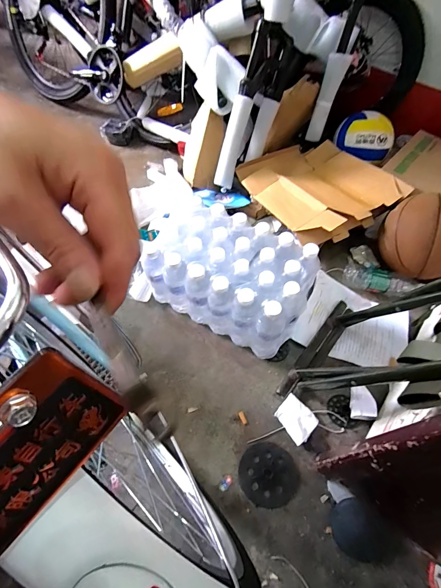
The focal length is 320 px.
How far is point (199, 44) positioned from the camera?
96.9 cm

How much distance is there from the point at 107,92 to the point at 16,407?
1361 mm

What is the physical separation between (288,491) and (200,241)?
22.23 inches

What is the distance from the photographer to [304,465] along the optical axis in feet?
2.249

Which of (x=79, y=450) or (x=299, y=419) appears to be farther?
(x=299, y=419)

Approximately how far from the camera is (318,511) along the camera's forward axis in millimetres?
642

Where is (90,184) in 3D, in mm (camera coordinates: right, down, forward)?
(-64, -54, 159)

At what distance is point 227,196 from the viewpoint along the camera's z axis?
1059 millimetres

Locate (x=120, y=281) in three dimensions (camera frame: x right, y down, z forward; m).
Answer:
(-0.054, -0.007, 0.172)

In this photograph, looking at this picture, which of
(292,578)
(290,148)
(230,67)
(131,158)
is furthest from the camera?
(131,158)

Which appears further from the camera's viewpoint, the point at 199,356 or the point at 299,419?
the point at 199,356

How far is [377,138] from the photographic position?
1.056m

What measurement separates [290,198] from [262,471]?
0.719m

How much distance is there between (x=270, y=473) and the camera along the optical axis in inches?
26.24

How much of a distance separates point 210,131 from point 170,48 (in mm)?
297

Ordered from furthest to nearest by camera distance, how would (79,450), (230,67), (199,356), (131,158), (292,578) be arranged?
(131,158), (230,67), (199,356), (292,578), (79,450)

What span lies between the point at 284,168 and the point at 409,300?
1.994ft

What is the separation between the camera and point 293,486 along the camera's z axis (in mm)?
667

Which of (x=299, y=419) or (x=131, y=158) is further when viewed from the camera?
(x=131, y=158)

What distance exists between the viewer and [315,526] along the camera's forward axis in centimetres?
63.3

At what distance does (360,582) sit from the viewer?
0.589 meters

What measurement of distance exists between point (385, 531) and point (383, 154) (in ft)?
3.532

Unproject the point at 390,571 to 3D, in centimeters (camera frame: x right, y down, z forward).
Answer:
(31.8, 51.7, 59.8)
